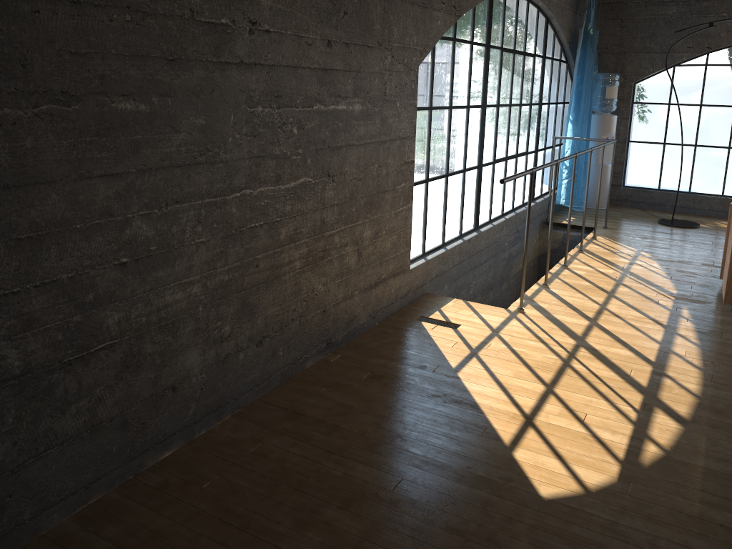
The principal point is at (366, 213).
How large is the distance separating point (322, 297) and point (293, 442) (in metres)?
0.78

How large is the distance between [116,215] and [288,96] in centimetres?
90

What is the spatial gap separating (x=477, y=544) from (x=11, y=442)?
1305mm

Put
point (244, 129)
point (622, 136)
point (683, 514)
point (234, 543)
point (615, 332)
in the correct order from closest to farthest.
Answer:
point (234, 543) → point (683, 514) → point (244, 129) → point (615, 332) → point (622, 136)

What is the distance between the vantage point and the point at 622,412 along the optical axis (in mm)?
2552

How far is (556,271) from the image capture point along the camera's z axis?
451 cm

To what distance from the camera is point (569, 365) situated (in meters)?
2.97

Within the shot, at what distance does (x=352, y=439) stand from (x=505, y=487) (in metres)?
0.57

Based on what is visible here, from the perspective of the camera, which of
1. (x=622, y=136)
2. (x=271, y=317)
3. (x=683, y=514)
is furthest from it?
(x=622, y=136)

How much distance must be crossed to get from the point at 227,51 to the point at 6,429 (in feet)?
4.37

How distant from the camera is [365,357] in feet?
9.84

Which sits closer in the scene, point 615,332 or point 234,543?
point 234,543

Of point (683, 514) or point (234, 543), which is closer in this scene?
point (234, 543)

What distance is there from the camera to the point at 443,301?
12.5ft

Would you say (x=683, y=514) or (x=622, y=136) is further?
(x=622, y=136)

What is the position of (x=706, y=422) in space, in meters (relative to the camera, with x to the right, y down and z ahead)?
(1.35, 0.83, 2.50)

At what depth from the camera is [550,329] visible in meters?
3.42

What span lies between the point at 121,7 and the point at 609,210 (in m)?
6.15

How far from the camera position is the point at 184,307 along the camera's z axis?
2.16 m

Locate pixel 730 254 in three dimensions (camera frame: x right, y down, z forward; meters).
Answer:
(2.16, 0.25, 3.74)

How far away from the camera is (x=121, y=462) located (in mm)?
2002

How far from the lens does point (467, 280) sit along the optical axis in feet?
15.1

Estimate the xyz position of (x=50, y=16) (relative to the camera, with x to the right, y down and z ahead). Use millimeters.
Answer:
(-809, -504, 1618)
